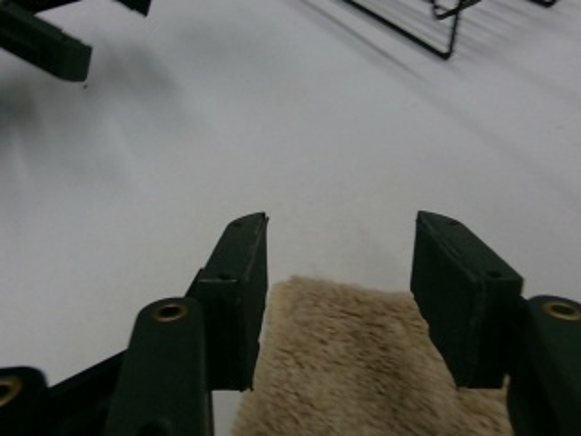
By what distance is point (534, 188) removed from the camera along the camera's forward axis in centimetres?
19.1

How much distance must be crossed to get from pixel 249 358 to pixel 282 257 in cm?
10.8

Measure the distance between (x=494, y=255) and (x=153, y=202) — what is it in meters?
0.181

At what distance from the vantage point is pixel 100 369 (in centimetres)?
6.8

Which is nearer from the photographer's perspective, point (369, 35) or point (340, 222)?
point (340, 222)

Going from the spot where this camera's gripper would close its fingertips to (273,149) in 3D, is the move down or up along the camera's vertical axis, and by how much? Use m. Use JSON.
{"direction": "up", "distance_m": 0.046}

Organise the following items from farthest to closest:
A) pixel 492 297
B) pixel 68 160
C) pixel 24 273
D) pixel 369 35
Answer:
1. pixel 369 35
2. pixel 68 160
3. pixel 24 273
4. pixel 492 297

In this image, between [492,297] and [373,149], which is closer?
[492,297]

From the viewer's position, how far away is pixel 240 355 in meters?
0.075

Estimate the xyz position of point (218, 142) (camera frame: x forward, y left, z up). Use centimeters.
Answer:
(24.1, 4.3, 4.6)

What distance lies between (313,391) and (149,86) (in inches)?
9.60

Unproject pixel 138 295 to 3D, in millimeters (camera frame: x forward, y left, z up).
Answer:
(183, 69, -35)

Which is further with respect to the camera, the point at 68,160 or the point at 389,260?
the point at 68,160

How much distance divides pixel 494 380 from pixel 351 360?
69 millimetres

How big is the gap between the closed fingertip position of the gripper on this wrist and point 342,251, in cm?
7.2

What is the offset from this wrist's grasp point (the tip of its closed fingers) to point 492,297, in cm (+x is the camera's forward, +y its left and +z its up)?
(-4.1, -2.3, -0.8)

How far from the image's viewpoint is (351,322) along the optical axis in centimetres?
15.0

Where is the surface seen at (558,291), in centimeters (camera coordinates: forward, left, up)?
(15.8, -11.1, -3.0)

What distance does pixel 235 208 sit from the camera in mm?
208

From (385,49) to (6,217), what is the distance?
0.262 metres

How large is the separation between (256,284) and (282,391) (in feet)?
0.219

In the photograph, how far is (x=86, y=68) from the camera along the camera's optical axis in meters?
0.211

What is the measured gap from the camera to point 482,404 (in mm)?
126

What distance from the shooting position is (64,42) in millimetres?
197

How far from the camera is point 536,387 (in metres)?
0.062

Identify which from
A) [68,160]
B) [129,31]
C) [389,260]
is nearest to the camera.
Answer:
[389,260]

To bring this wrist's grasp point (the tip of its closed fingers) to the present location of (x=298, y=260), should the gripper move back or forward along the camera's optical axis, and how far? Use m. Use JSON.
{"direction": "forward", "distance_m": 0.071}
